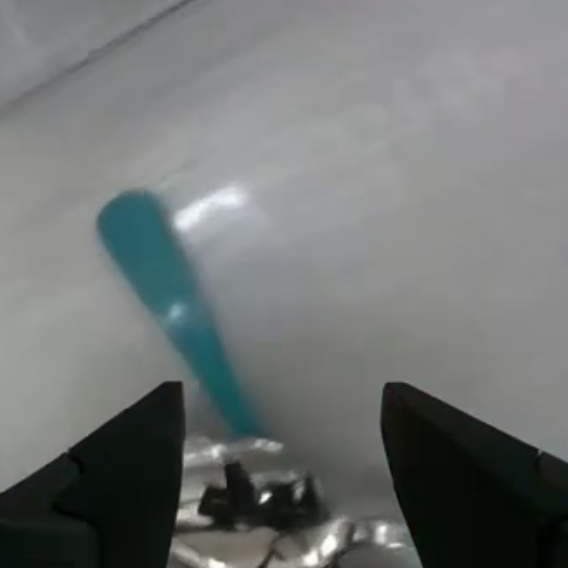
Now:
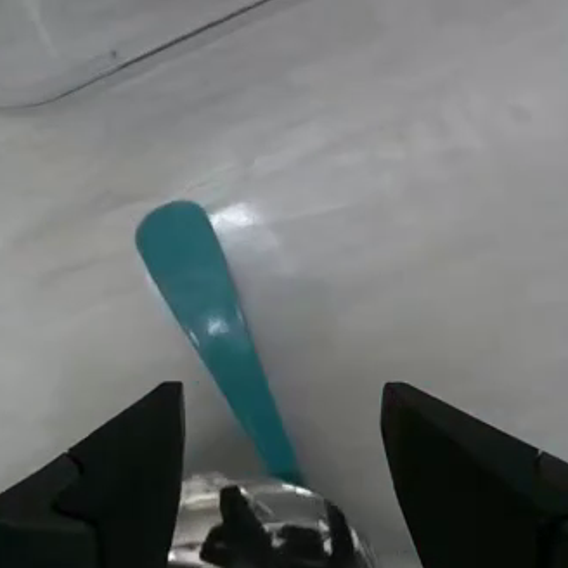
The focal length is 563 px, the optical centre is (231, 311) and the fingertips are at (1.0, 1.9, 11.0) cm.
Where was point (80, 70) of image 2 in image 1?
[44, 67]
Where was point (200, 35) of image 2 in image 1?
[157, 23]
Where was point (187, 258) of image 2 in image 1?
[146, 248]
